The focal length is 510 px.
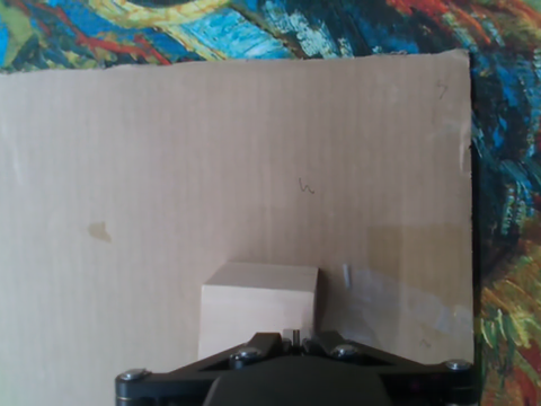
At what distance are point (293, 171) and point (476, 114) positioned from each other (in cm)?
12.0

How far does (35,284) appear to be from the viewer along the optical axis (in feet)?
1.140

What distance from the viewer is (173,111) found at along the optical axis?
1.076 ft

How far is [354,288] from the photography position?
0.322 m

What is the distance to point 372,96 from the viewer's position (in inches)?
12.30

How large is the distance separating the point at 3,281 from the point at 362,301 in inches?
9.26

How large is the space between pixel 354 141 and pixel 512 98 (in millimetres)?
100

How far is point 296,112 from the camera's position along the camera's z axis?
1.045 feet

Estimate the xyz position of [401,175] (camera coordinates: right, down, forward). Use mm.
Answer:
(82, -17, 313)

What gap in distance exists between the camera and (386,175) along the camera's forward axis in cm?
31.5

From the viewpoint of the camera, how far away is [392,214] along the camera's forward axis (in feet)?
1.037

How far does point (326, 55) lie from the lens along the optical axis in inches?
12.52

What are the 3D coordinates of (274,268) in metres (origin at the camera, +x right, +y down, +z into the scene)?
(0.003, 0.041, 0.315)

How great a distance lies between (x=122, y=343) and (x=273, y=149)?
161mm

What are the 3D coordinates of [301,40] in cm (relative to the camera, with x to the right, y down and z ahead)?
(2.0, -10.2, 31.9)

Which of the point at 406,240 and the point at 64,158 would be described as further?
the point at 64,158

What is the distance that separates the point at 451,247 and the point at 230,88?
0.562 ft

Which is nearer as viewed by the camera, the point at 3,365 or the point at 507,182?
the point at 507,182

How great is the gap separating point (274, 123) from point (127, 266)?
133 millimetres

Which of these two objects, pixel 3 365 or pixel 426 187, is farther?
pixel 3 365

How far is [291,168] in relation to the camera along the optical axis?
321mm
